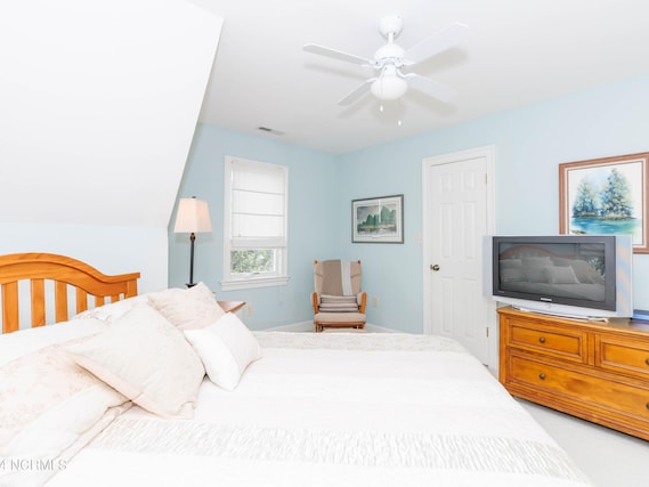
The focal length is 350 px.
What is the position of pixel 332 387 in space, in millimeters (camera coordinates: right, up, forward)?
(35, -614, 1488)

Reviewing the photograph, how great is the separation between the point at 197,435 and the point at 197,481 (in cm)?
24

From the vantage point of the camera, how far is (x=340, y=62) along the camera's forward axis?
2.40 meters

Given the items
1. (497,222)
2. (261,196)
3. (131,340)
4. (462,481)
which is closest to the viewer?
(462,481)

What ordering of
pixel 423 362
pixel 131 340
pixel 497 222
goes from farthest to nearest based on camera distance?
1. pixel 497 222
2. pixel 423 362
3. pixel 131 340

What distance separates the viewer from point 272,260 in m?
4.51

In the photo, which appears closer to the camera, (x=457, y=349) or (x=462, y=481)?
(x=462, y=481)

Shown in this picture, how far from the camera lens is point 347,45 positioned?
2201mm

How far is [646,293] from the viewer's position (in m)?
2.55

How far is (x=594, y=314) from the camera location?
94.9 inches

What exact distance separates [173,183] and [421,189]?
2729 mm

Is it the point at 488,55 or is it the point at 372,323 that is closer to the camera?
the point at 488,55

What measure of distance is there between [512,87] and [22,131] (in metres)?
3.24

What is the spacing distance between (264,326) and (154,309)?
2.75 metres

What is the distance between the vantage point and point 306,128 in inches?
152

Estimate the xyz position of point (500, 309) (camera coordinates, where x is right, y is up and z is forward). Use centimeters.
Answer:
(146, -55, 286)

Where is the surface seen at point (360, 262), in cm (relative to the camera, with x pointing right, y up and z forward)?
(50, -26, 475)

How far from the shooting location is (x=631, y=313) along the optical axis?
2.29m

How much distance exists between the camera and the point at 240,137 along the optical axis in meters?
4.05

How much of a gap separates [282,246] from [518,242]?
270 centimetres

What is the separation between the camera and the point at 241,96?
3.02 m

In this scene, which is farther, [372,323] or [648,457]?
[372,323]

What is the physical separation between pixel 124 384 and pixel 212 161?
9.91ft
